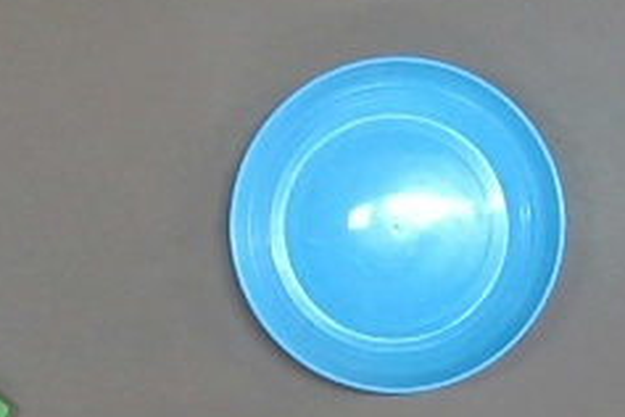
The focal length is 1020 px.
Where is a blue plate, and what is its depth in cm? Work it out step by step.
Position in the image: (399, 207)
Edges: (230, 225), (563, 225)
Span in pixels = 563 - 230 = 333 px
True span ~ 20.0 cm
Depth = focal length * true span / span in pixels = 1020 * 20.0 / 333 = 61.3 cm
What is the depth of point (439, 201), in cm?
62.4
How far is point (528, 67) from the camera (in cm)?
62.5
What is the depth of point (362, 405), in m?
0.631
